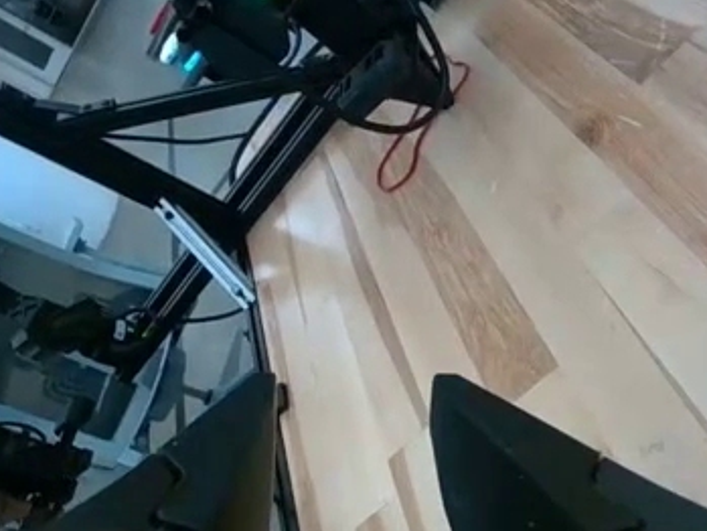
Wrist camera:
> Which object lies further away from the lens, the spot at (418, 450) or the spot at (3, 181)?
The spot at (3, 181)
> Seen from the camera, which is farther off, the spot at (426, 219) or the spot at (562, 153)?
The spot at (426, 219)
> How far is the spot at (27, 55) from me, looking through this camera? No need to be exact.
About 433 centimeters
> what is distance of the spot at (327, 61) to the camera
No need to be exact.
About 65 centimeters
> How far away does the spot at (434, 124) sit from the point where this was shot? No need to be exact.
About 56 centimeters
> Taking depth into account, what's the distance between the spot at (418, 450) and the spot at (27, 55)? No need to be exact.
About 476 centimeters
